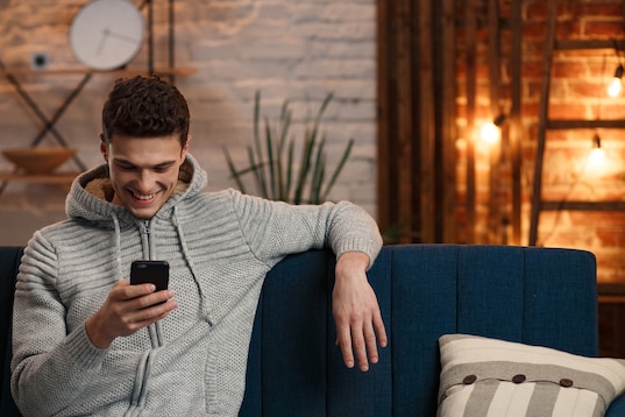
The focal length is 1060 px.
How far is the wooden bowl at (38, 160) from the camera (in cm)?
406.2
